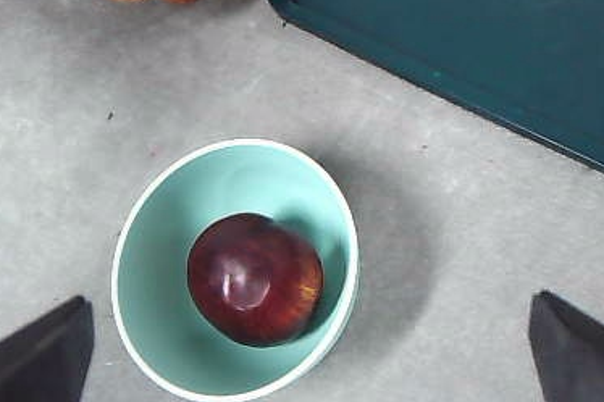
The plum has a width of 2.5 inches.
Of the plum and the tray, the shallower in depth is the plum.
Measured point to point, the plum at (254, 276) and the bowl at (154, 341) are 2.6 inches apart.
